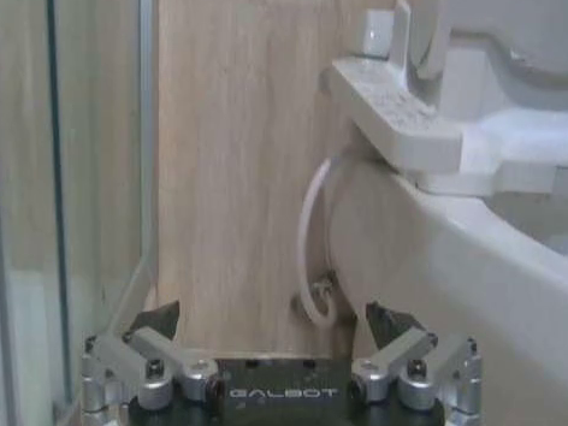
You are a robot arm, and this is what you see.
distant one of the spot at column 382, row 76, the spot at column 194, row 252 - the spot at column 194, row 252
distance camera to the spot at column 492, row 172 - 0.489 metres
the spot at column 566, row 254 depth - 0.561 metres
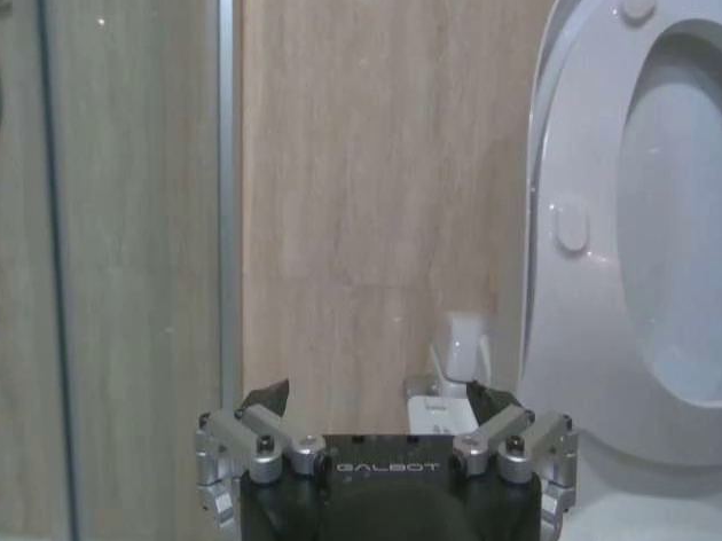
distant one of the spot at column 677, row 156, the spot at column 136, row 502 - the spot at column 136, row 502
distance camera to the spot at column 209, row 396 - 0.727 metres
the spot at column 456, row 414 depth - 0.513 metres
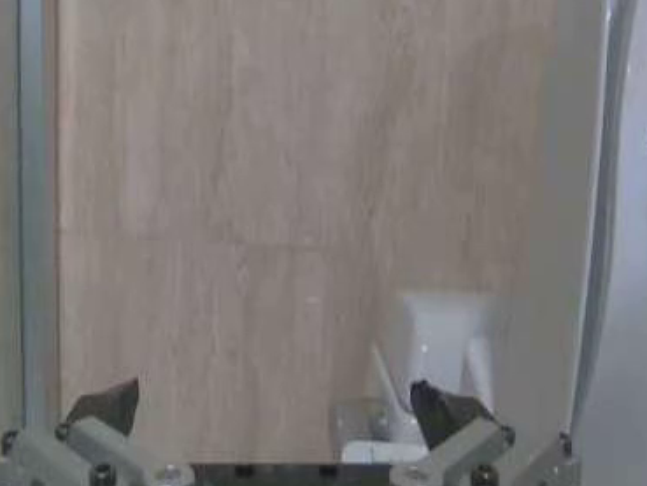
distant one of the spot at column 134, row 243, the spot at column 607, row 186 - the spot at column 134, row 243
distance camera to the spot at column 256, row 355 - 0.691 metres
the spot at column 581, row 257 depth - 0.331 metres
